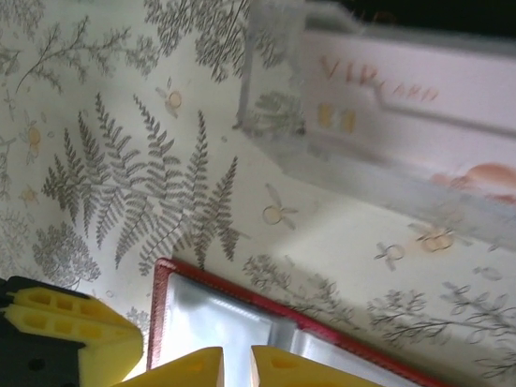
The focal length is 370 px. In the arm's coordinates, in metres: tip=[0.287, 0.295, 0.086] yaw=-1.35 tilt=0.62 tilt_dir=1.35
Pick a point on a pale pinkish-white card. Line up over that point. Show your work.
Pale pinkish-white card: pixel (418, 94)
Going straight down, the gripper lands at: (329, 280)
Gap right in the picture: about 0.033 m
Gap up in the picture: about 0.066 m
Picture right, in the arm's axes = (cos(yaw), sin(yaw)) = (cos(-1.35), sin(-1.35)) = (0.219, -0.976)
Picture up, in the arm's axes = (-sin(yaw), cos(yaw)) = (0.976, 0.219)
Move = gap right * picture right + gap up * picture up = 0.033 * (0.219, -0.976) + 0.066 * (0.976, 0.219) = (0.072, -0.018) m
Target = tip + move = (0.287, 0.295) + (0.072, -0.018) = (0.359, 0.277) m
Length of the move = sqrt(0.072^2 + (-0.018)^2) = 0.074 m
Already lined up (within 0.02 m)? 0.074 >= 0.02, so no
